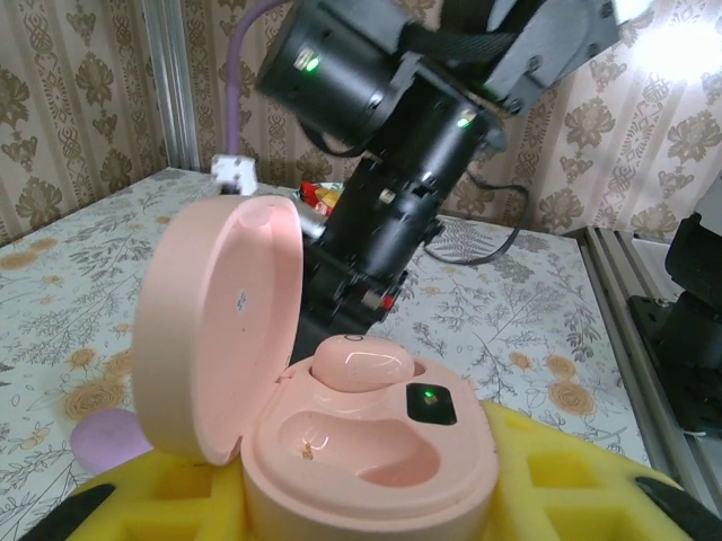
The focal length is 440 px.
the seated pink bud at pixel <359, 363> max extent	2.0 cm
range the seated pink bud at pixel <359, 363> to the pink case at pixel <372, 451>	1.8 cm
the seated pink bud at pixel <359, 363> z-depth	8.4 cm
